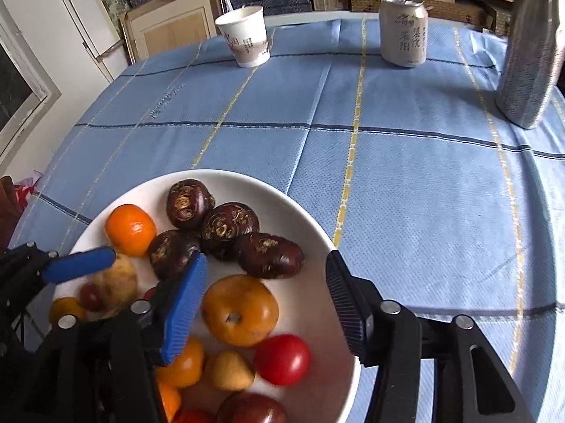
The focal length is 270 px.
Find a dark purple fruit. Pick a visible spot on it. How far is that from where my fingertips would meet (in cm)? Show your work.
Where the fingertips would meet: at (269, 262), depth ≈ 12.9 cm
Dark purple fruit: at (190, 201), depth ≈ 19.7 cm
Ahead = object depth - fingertip depth = 19.7 - 12.9 = 6.8 cm
Right of the fingertips ≈ -6.0 cm
Down from the fingertips ≈ -2.7 cm
Distance = sqrt(ahead^2 + right^2 + down^2) = sqrt(6.8^2 + (-6.0)^2 + (-2.7)^2) = 9.5 cm
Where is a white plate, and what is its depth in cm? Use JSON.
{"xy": [317, 405], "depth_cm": 10.8}
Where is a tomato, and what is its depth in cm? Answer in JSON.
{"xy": [283, 357], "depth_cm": 12.0}
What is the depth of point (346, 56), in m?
0.337
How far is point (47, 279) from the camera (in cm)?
12.1
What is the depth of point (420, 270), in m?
0.158
